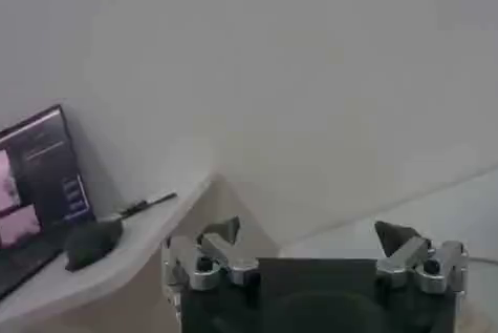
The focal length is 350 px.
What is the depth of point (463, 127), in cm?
62.8
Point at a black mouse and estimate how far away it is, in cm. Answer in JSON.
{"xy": [92, 244], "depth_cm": 44.0}
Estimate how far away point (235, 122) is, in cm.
67.2
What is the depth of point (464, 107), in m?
0.619
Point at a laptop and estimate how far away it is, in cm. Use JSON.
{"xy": [16, 192], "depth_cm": 69.9}
